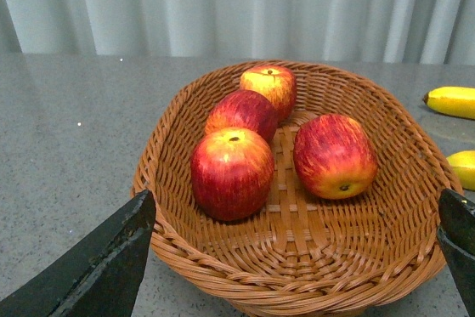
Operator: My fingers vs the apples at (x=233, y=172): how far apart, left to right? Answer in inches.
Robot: left: 1.1 in
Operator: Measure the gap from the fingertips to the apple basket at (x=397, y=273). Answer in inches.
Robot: 4.3 in
